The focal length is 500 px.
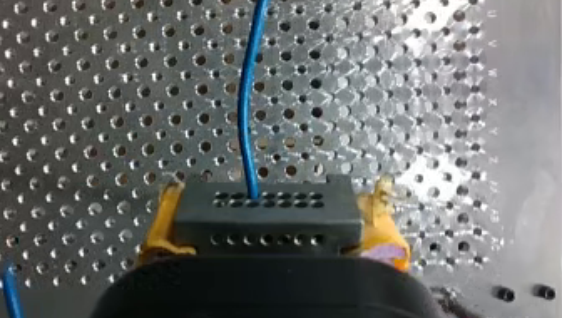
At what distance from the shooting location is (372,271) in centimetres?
8.4

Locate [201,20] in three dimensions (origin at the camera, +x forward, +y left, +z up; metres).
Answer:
(0.350, 0.055, 0.096)

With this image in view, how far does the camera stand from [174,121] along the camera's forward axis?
0.355m

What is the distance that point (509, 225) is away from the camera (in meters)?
0.362

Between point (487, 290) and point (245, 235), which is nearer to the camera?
point (245, 235)

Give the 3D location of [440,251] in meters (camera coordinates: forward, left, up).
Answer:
(0.361, -0.114, -0.066)

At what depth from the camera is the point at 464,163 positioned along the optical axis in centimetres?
36.0

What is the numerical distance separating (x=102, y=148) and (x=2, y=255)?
10.6cm

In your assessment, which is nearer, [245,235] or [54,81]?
[245,235]

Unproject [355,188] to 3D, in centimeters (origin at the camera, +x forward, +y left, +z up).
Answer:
(35.9, -5.3, -2.1)

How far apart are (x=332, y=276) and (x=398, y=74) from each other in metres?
0.296

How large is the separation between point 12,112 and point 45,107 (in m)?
0.024

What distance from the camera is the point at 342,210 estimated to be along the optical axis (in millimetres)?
119

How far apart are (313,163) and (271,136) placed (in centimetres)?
3.5

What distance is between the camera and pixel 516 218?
362mm

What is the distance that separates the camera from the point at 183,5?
1.144 ft

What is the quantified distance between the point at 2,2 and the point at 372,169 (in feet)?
0.924

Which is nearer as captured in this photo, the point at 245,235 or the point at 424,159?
the point at 245,235

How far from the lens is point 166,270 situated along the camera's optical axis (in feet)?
0.274

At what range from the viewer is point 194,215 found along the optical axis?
0.384ft

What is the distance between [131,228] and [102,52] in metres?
0.124
